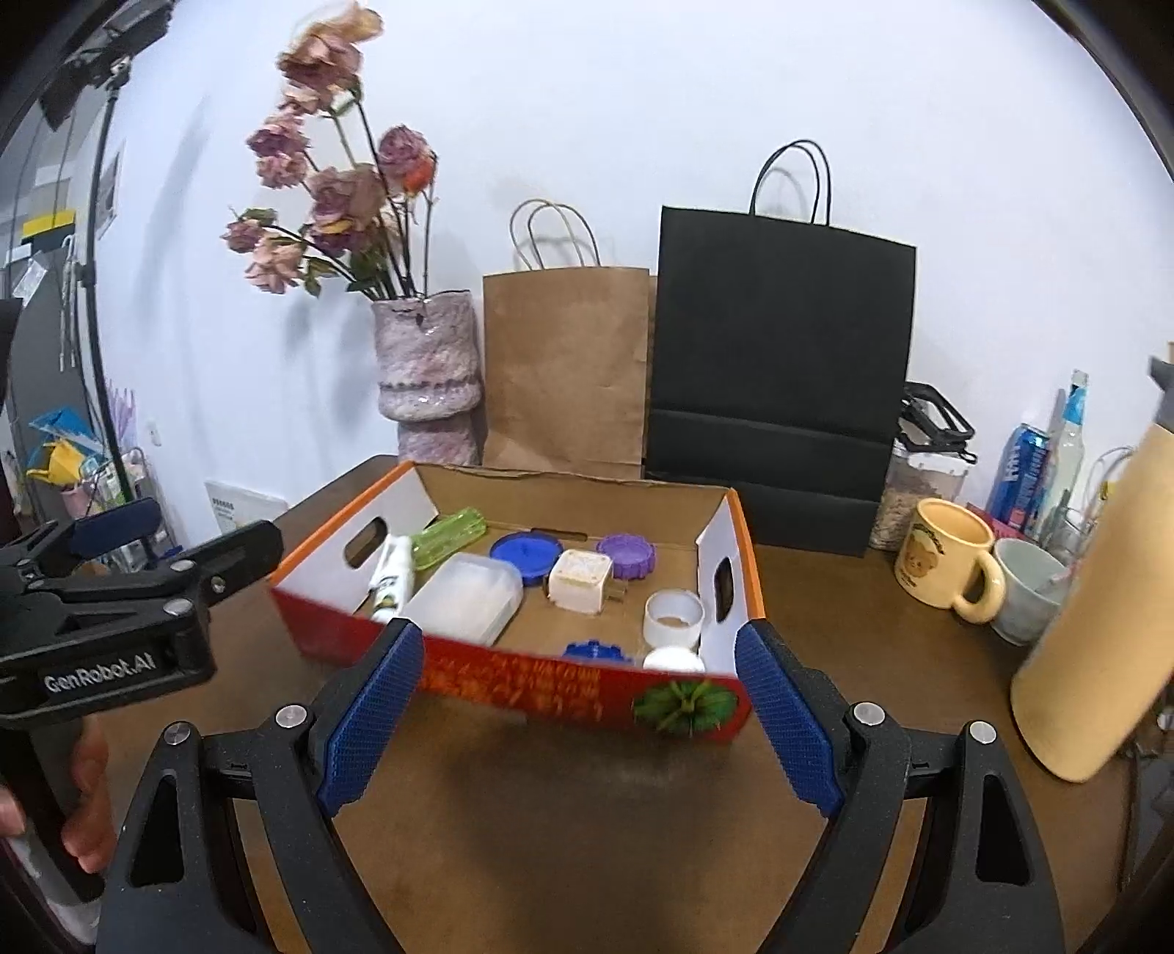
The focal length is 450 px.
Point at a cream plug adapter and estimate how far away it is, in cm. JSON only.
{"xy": [581, 580], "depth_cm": 33.4}
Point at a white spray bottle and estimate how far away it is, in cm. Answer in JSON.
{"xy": [392, 569], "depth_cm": 33.1}
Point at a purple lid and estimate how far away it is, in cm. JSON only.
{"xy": [625, 555], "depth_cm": 38.0}
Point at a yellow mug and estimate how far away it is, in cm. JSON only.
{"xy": [946, 566], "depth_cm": 30.9}
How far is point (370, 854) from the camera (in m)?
0.161
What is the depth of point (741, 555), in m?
0.306
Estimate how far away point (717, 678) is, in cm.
20.6
